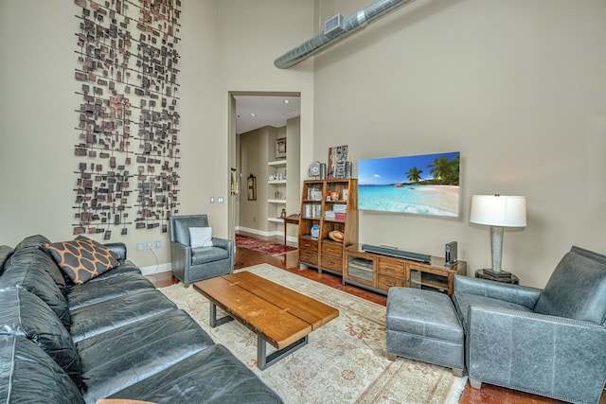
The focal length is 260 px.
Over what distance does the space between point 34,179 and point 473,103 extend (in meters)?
5.27

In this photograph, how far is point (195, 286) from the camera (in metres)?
2.49

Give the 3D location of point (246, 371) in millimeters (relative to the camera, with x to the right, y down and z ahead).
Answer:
(-282, 847, 1300)

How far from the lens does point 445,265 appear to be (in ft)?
9.41

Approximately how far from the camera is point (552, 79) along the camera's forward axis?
8.44 feet

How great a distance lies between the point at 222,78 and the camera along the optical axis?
487 cm

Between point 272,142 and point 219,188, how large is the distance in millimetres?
3327

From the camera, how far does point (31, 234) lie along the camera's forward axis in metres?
3.10

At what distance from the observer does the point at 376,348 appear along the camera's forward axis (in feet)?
7.21

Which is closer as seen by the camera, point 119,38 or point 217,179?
point 119,38

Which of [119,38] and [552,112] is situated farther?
[119,38]

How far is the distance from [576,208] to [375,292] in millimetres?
2210

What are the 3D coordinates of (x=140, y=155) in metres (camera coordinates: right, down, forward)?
(-2.44, -0.70, 3.91)

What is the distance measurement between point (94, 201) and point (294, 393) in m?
3.54

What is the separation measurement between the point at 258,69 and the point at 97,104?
8.88 ft

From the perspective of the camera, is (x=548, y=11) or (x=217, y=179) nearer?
(x=548, y=11)

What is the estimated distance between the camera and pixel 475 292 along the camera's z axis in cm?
230

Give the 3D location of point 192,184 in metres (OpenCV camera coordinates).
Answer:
(-1.92, -0.31, 4.52)

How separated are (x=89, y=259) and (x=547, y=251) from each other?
460 centimetres

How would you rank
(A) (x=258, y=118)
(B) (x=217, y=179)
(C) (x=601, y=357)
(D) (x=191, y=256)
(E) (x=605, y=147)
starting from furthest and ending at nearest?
(A) (x=258, y=118) → (B) (x=217, y=179) → (D) (x=191, y=256) → (E) (x=605, y=147) → (C) (x=601, y=357)

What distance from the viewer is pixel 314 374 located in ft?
6.21

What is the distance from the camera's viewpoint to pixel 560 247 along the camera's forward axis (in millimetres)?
2547

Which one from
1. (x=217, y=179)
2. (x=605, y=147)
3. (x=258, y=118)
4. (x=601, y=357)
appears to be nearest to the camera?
(x=601, y=357)
